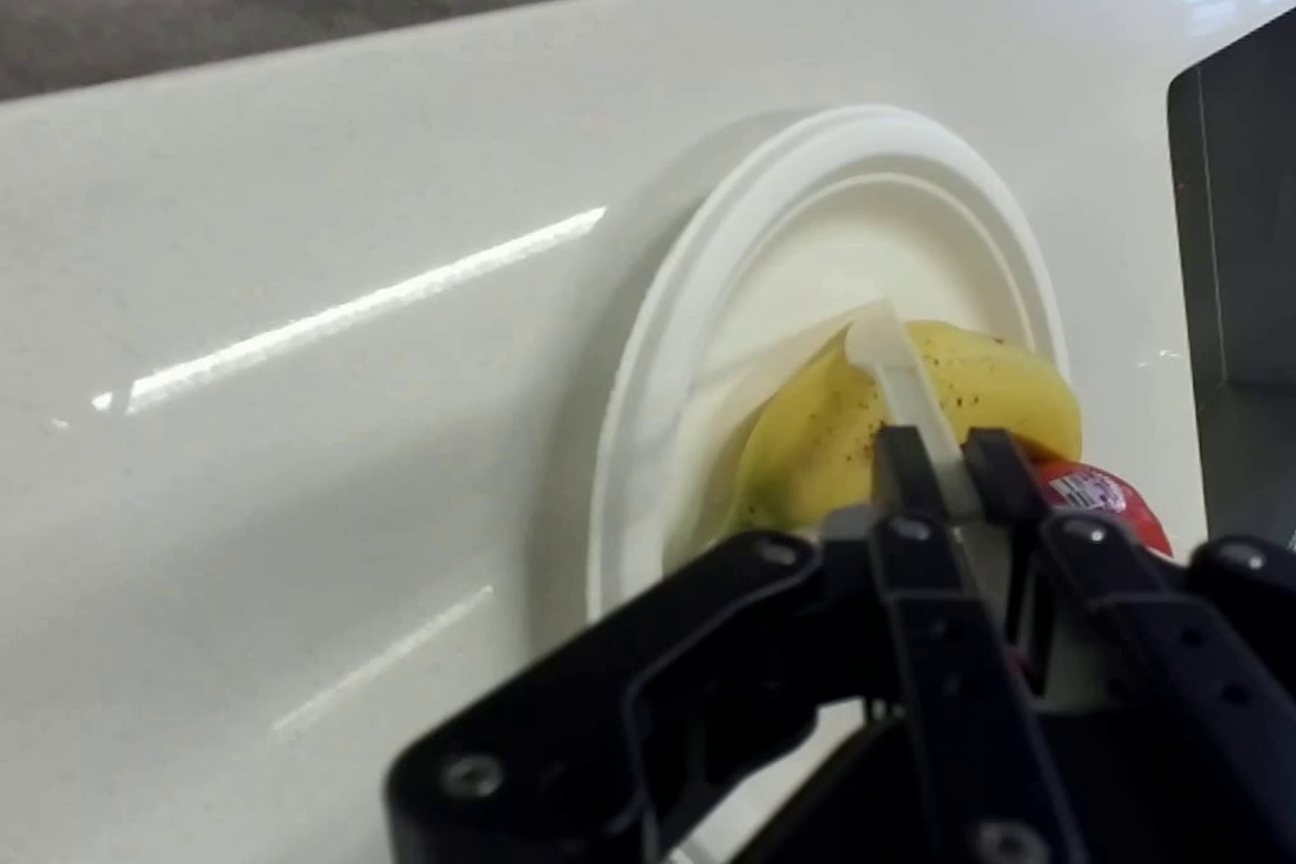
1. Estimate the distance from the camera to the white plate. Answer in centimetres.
Approx. 27.7 centimetres
